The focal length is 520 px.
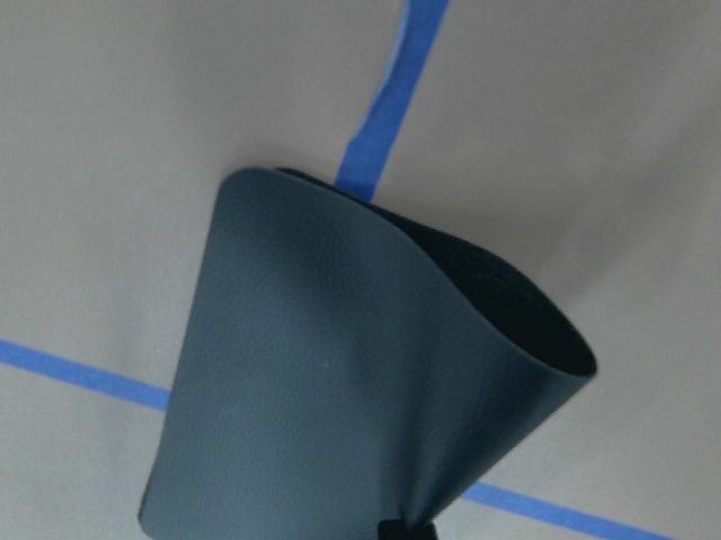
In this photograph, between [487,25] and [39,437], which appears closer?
[487,25]

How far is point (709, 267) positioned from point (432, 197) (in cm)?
7.5

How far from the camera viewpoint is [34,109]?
12.5 cm

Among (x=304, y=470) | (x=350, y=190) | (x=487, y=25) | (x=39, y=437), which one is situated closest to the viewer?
(x=487, y=25)

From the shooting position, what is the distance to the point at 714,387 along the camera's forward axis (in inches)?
6.03

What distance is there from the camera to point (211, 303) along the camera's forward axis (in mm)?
146

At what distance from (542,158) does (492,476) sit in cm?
11.3

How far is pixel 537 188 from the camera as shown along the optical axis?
4.97 inches

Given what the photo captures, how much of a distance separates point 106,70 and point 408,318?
91 millimetres

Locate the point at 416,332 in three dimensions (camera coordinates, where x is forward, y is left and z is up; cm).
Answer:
(12.6, -1.3, -1.6)

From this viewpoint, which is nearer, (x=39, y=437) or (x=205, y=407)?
(x=205, y=407)

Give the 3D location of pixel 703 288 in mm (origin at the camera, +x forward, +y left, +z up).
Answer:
(137, -91, -5)

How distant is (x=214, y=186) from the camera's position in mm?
132

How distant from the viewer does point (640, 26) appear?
0.106 m

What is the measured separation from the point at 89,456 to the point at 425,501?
0.129 m

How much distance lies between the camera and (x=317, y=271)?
5.24 inches

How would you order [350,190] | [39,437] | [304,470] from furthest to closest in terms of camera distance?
[39,437] → [304,470] → [350,190]

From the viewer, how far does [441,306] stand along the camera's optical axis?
0.123 meters

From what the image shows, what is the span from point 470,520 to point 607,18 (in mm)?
165

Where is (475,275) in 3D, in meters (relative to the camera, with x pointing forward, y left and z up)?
(0.134, -0.030, -0.002)

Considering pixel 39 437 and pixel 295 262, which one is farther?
pixel 39 437

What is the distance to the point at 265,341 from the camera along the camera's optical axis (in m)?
0.144

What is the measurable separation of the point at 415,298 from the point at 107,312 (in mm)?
94
